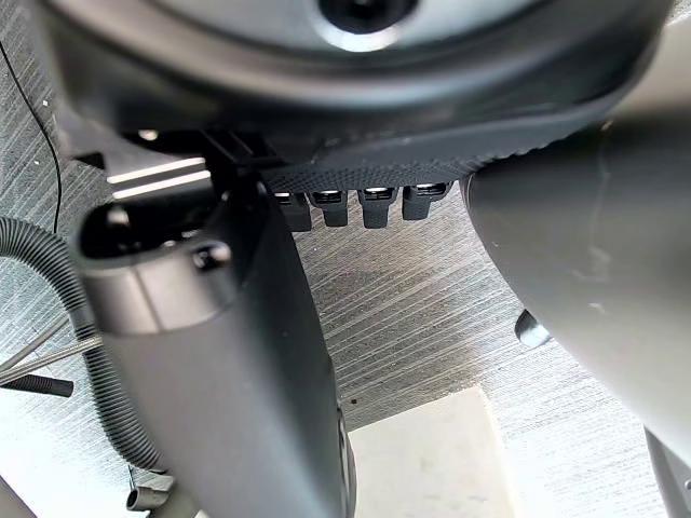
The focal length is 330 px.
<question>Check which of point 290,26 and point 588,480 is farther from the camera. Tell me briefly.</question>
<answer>point 588,480</answer>
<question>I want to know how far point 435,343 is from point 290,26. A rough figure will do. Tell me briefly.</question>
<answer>roughly 63 centimetres</answer>
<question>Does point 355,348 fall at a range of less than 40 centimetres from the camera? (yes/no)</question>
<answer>no</answer>
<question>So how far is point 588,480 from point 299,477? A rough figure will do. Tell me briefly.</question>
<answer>88 centimetres or so.</answer>
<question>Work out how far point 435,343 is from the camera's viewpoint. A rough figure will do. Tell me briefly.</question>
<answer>62 centimetres or so.</answer>
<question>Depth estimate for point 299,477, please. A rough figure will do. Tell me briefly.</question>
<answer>About 6 centimetres from the camera.</answer>
